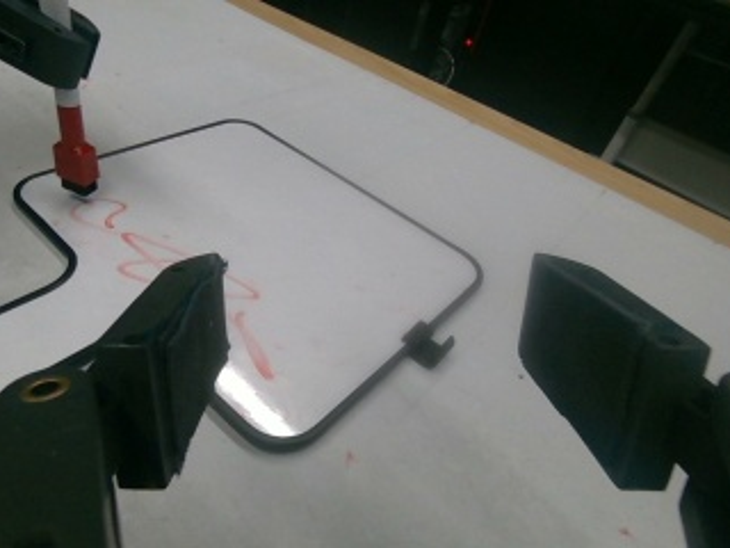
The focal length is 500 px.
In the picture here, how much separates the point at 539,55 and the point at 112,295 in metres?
1.731

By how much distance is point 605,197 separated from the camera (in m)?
0.372

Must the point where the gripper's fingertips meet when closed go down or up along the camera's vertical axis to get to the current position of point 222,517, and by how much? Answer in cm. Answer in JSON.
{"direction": "down", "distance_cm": 7.0}

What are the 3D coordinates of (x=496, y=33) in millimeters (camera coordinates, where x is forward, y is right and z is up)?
(1720, 446, 824)

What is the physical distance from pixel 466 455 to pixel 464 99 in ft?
1.359

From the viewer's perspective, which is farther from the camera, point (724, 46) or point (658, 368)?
point (724, 46)

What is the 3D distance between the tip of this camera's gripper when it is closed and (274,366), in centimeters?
9.4

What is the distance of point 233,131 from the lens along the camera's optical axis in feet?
1.066

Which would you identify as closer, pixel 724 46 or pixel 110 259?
pixel 110 259

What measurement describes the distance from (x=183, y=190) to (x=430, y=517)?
0.659 feet

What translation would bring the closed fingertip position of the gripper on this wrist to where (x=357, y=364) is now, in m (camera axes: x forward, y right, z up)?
(0.091, -0.005, -0.030)

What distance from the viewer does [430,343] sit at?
0.727ft

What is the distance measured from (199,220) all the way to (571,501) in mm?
205

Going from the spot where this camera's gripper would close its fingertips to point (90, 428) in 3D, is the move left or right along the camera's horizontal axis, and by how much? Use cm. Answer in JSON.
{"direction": "left", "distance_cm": 3.4}

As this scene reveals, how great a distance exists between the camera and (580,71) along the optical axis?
1.552 metres

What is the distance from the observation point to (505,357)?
0.760 feet

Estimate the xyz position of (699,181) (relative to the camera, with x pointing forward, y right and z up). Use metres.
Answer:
(1.467, 0.951, 0.264)

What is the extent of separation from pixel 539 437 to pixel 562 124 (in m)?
1.643

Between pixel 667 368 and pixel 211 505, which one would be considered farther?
pixel 211 505

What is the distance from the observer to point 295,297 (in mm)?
224

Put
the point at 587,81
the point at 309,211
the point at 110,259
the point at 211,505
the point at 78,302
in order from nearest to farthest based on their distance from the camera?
1. the point at 211,505
2. the point at 78,302
3. the point at 110,259
4. the point at 309,211
5. the point at 587,81

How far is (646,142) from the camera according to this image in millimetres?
1503

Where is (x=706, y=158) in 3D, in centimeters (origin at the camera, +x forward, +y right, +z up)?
(143.5, 94.9, 32.2)

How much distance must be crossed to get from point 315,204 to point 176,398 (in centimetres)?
21.8

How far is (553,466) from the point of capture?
194 millimetres

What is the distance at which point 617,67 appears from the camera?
1.472 meters

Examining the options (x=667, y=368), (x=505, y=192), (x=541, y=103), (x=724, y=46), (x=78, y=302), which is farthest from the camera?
(x=541, y=103)
